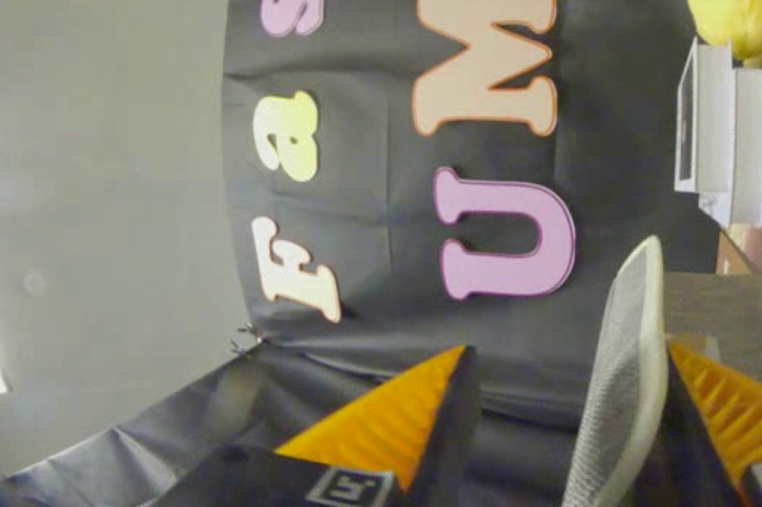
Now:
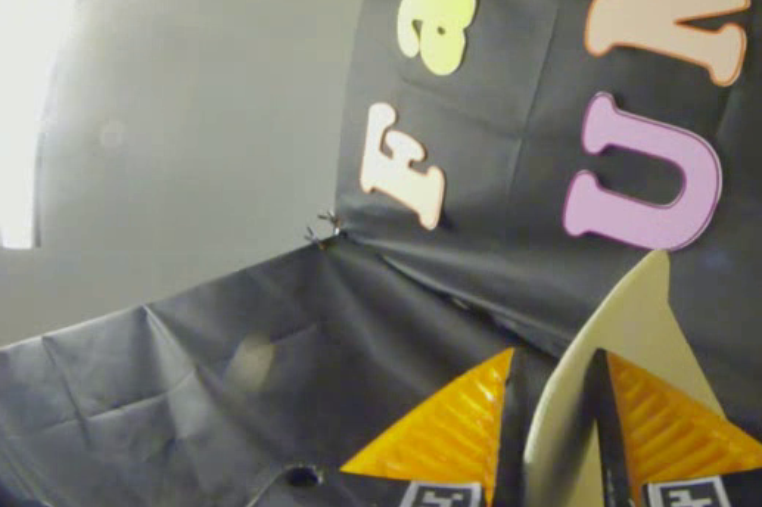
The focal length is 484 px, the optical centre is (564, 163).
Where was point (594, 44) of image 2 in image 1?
[424, 126]
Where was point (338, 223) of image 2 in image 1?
[258, 333]
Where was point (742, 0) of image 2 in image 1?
[544, 52]
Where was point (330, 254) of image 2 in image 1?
[259, 361]
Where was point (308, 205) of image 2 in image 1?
[226, 322]
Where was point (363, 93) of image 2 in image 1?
[242, 211]
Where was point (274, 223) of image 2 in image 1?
[201, 342]
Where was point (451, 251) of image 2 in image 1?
[361, 337]
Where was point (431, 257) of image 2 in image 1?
[345, 346]
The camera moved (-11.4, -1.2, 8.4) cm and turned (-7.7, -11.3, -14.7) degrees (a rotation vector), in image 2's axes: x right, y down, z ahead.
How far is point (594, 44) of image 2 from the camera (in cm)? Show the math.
Match in image 1: (424, 126)
Lens distortion: too large to triangulate
Estimated depth ~ 97.4 cm
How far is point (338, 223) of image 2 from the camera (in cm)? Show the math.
Match in image 1: (258, 333)
Lens distortion: too large to triangulate
Estimated depth ~ 144.5 cm
